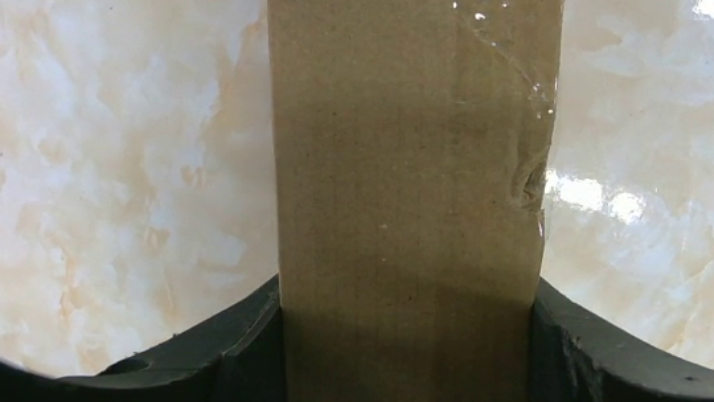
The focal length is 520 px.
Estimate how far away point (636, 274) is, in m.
0.20
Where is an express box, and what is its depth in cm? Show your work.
Pixel: (410, 218)
Edges: (278, 216), (542, 216)
Span in pixels = 542 - 278 = 264 px
True span: about 5.1 cm
Distance from the camera = focal length * true span / span in pixels = 520 * 5.1 / 264 = 10.0 cm
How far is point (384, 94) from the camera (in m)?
0.09
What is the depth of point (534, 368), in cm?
10.4
